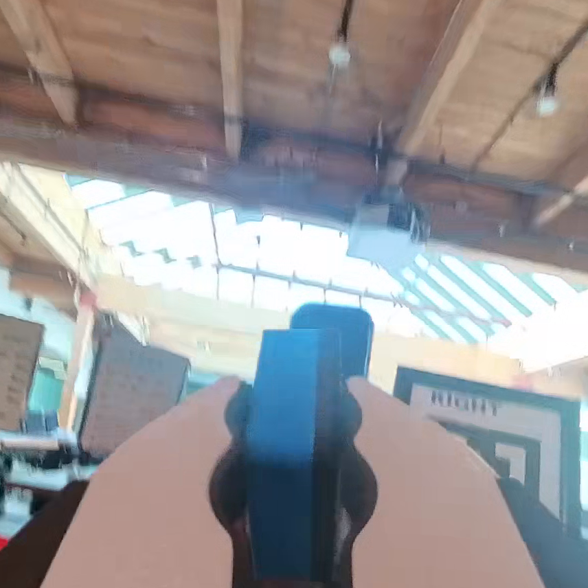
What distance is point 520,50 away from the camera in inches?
138.20

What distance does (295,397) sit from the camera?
115 millimetres

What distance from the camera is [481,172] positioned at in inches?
167.75

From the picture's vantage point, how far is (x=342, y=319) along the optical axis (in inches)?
11.94

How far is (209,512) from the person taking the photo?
0.265ft

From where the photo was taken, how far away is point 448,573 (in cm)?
6.9

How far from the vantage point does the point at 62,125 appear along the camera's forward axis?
15.707 feet
